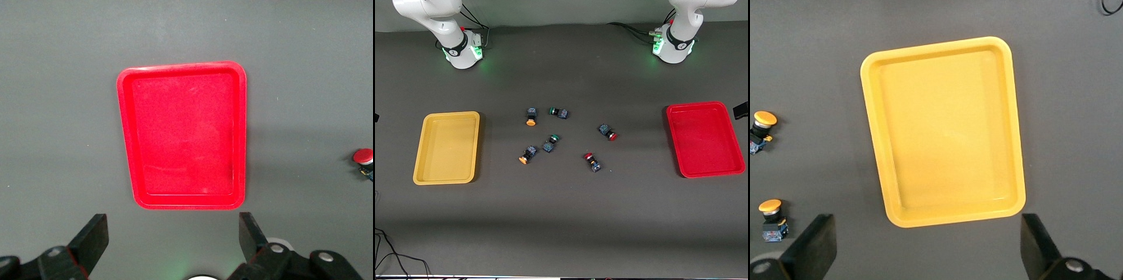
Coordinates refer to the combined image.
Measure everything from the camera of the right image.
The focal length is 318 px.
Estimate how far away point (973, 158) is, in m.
0.606
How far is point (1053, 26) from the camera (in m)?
0.559
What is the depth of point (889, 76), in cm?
58.3
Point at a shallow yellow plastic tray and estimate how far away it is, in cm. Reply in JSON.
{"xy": [1006, 72], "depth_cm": 54.7}
